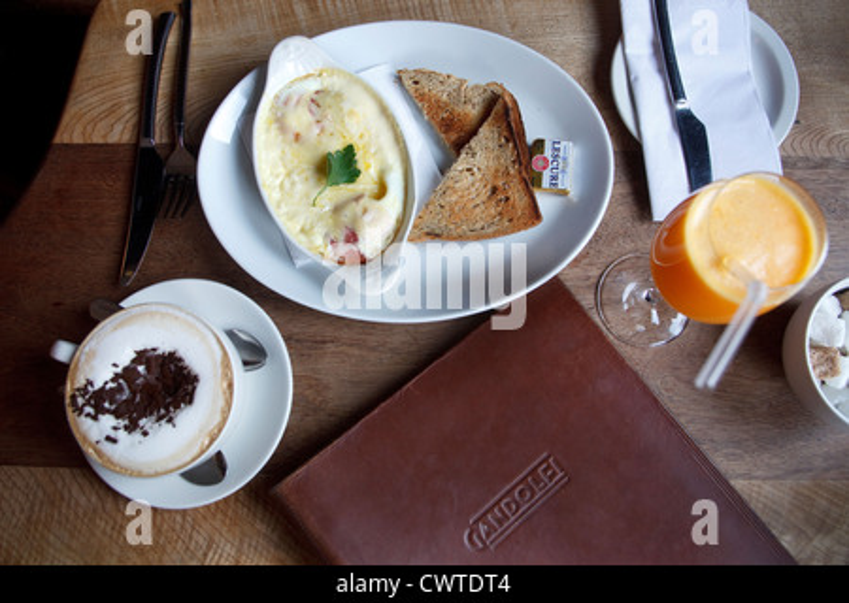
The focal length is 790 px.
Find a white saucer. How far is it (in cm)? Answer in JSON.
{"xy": [255, 387], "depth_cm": 56.5}
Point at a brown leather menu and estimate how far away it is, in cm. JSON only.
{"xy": [523, 464], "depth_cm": 57.1}
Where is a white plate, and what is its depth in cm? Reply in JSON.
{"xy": [440, 55], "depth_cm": 60.9}
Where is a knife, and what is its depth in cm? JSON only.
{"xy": [146, 161], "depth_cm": 59.8}
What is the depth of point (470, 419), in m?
0.575
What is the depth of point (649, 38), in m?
0.609
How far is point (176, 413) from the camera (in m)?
0.506
